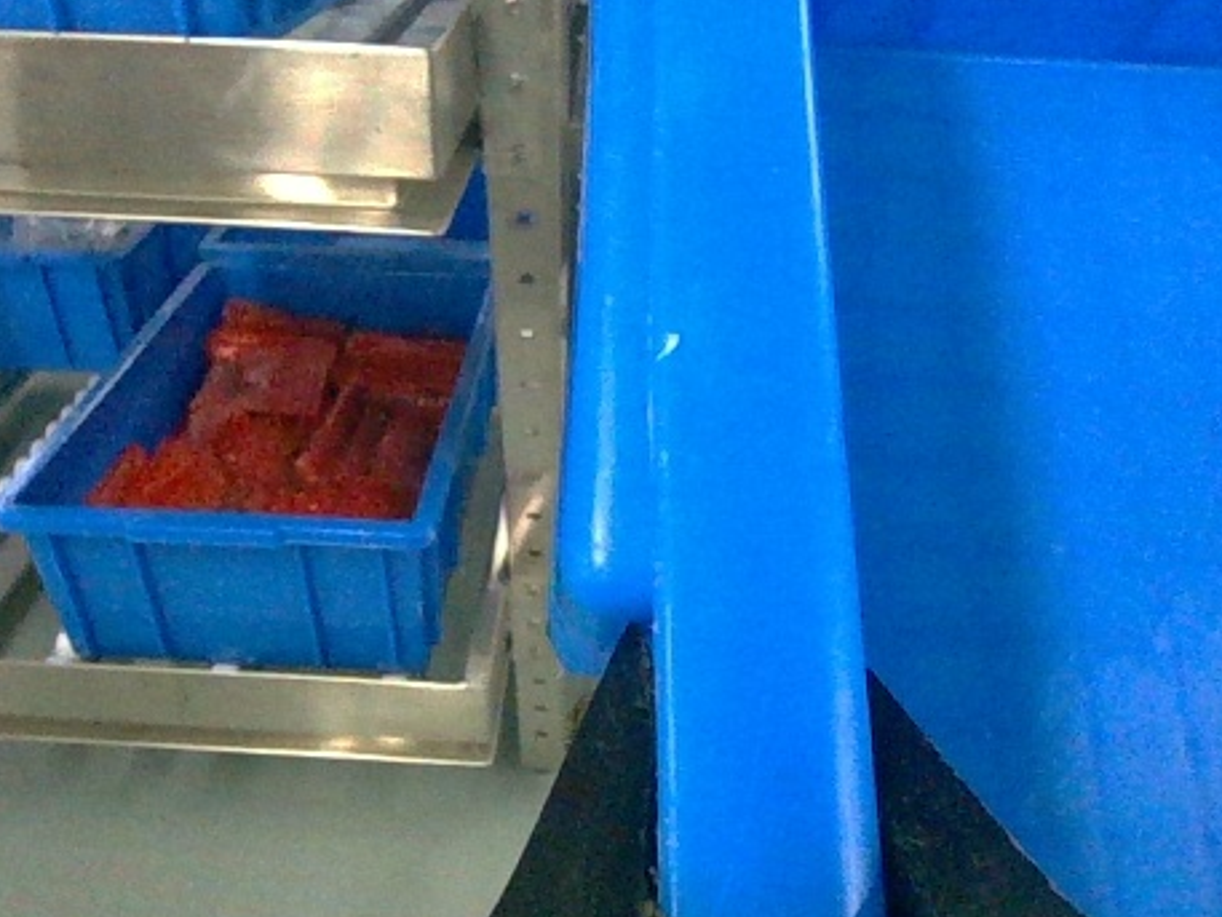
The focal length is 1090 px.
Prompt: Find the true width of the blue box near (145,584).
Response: 0.365 metres

